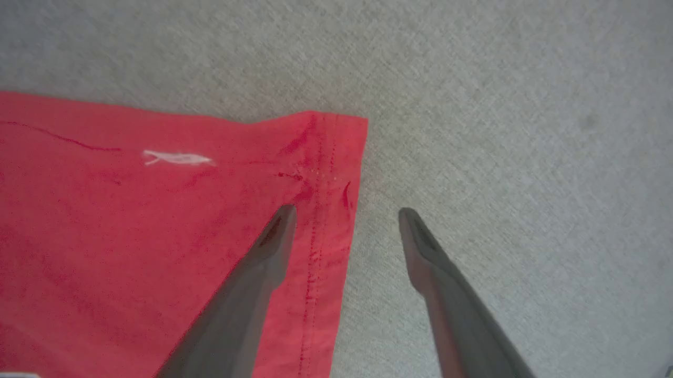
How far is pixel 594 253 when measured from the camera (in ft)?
0.496

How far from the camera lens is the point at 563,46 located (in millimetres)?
122

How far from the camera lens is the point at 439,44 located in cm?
11.2

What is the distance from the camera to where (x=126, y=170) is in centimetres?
10.6

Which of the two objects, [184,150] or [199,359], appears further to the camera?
[184,150]

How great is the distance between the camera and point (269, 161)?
11.1 cm

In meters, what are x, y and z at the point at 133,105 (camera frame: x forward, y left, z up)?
(0.102, 0.082, 0.033)

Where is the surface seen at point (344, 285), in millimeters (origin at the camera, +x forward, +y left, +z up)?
(133, -4, -50)

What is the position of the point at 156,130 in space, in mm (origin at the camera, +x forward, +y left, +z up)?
(103, 72, 23)

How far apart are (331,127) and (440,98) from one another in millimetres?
52

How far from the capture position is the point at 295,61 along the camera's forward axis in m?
0.106

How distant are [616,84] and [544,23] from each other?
57 millimetres

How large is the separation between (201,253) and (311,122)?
0.078m

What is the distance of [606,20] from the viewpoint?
12.4 centimetres

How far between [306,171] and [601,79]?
16.0 centimetres

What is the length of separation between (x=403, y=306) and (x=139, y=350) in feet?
0.446

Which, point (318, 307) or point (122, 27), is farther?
point (318, 307)

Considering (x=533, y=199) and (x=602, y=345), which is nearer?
(x=533, y=199)

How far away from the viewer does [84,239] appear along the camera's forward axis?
11.0cm

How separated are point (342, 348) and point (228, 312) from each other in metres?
0.107

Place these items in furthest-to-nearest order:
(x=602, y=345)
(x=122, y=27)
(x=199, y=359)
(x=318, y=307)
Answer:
(x=602, y=345), (x=318, y=307), (x=122, y=27), (x=199, y=359)

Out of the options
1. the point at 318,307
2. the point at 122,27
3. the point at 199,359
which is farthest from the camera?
the point at 318,307

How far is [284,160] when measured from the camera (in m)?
0.111
